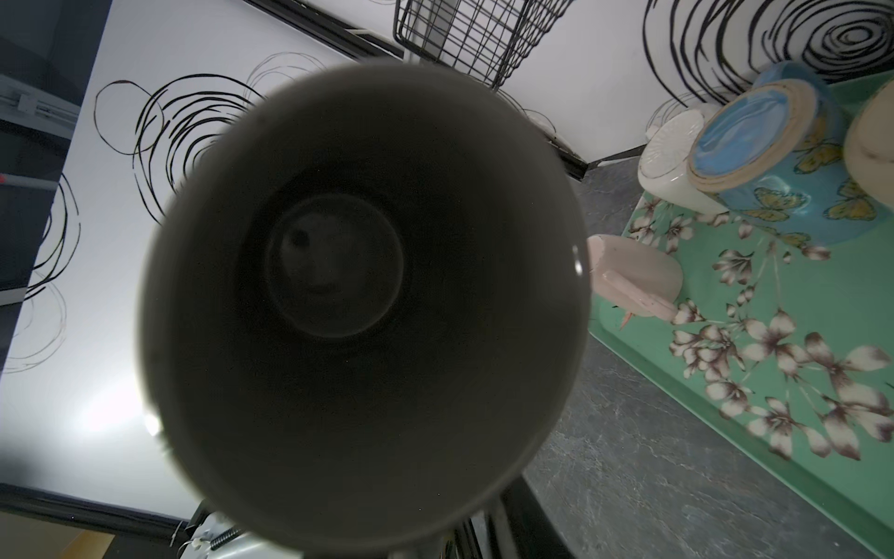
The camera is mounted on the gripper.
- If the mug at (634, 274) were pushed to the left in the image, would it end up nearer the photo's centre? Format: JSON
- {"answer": "yes"}
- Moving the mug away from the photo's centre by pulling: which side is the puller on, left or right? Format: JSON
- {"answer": "right"}
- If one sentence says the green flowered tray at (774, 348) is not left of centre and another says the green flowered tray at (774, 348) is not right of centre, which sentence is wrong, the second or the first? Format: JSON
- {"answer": "the second"}
